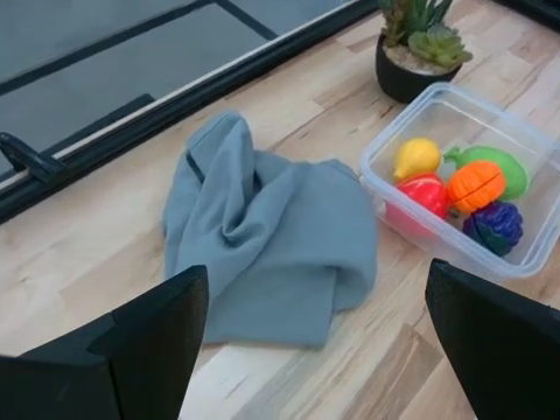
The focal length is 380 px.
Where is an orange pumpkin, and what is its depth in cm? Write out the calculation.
Location: (477, 184)
Opposite edges: (449, 198), (502, 172)
Size in pixels = √((502 − 449)² + (198 − 172)²) = 59 px
Physical size ≈ 5.4 cm
Distance = focal length × physical size / size in pixels = 380 × 5.4 / 59 = 34.8 cm
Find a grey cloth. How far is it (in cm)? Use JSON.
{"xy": [270, 216], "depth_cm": 29.5}
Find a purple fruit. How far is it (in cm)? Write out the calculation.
Location: (492, 225)
Opposite edges: (478, 211), (519, 239)
Size in pixels = √((519 − 478)² + (239 − 211)²) = 50 px
Physical size ≈ 4.2 cm
Distance = focal length × physical size / size in pixels = 380 × 4.2 / 50 = 31.9 cm
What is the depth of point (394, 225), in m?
0.358
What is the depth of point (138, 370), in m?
0.067
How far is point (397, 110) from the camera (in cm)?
46.9
